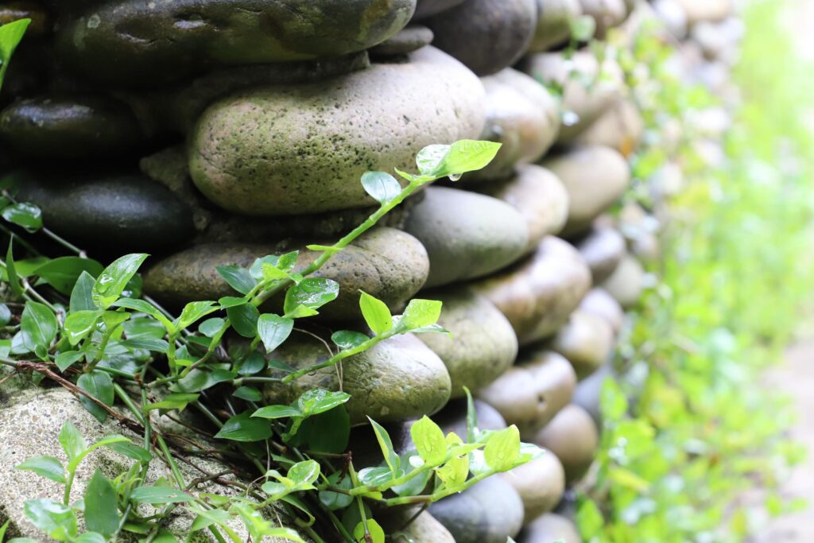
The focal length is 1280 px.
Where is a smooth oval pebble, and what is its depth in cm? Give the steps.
Pixel: (331, 135)
Edges: (191, 174), (482, 89)
Size in pixels = sqrt((482 - 191)^2 + (174 - 89)^2) = 303 px
Actual size: about 16.0 cm
Distance from the camera = focal length * actual size / size in pixels = 1280 * 16.0 / 303 = 67.6 cm
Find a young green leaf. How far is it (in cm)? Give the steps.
Pixel: (101, 506)
Edges: (97, 470), (106, 537)
Size in pixels = sqrt((106 - 97)^2 + (537 - 470)^2) = 68 px
Actual size: about 3.0 cm
Distance from the camera = focal length * actual size / size in pixels = 1280 * 3.0 / 68 = 56.5 cm
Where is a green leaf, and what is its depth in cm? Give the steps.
Pixel: (67, 272)
Edges: (34, 274), (101, 265)
Size in pixels = sqrt((101 - 34)^2 + (274 - 265)^2) = 68 px
Actual size: about 3.6 cm
Distance from the camera = focal length * actual size / size in pixels = 1280 * 3.6 / 68 = 67.8 cm
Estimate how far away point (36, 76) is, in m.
0.715
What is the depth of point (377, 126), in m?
0.679
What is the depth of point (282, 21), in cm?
64.8
